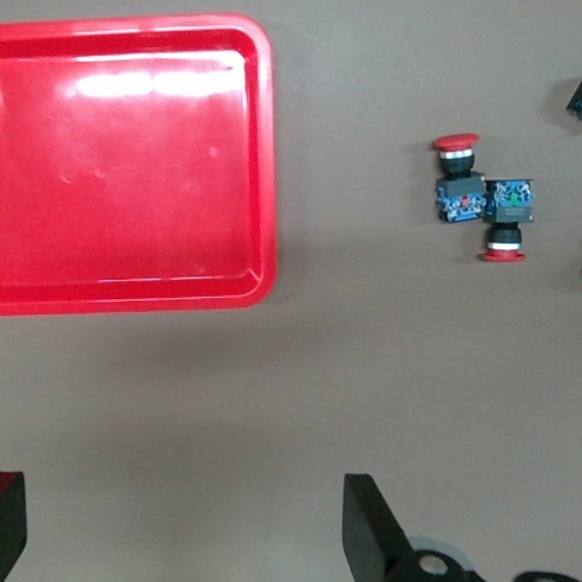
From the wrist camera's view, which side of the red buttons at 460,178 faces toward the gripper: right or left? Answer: left
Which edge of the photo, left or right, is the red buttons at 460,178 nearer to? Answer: right
